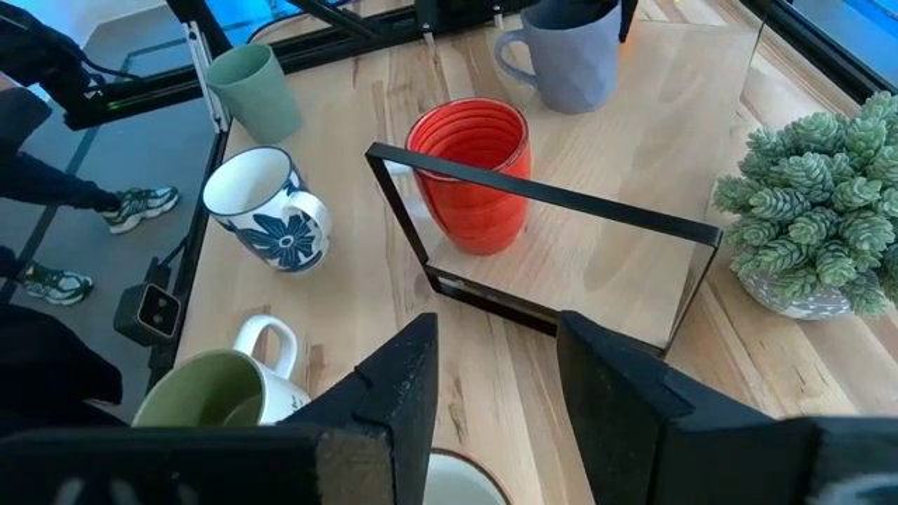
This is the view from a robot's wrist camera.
The photo shows the pale cream ceramic mug at (222,390), relative to the blue-grey mug at (571,41), on the left.
The pale cream ceramic mug at (222,390), when compared with the orange mug at (469,132) in the photo, sits on the left.
The vertical direction in the image that takes the gripper toward the pale cream ceramic mug at (222,390) is down.
